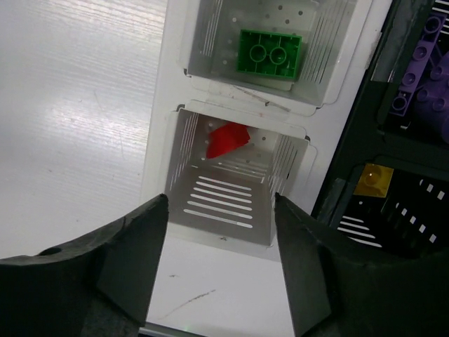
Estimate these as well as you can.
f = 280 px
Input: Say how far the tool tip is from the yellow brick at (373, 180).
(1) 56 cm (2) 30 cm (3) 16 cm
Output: 3
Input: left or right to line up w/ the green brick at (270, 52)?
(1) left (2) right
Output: 2
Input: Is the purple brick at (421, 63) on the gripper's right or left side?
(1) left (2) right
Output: 2
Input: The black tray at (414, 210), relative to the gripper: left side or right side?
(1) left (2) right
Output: 2
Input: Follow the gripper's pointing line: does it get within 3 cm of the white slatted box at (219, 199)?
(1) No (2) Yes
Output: 1
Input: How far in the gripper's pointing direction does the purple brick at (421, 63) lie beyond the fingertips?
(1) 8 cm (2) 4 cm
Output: 1
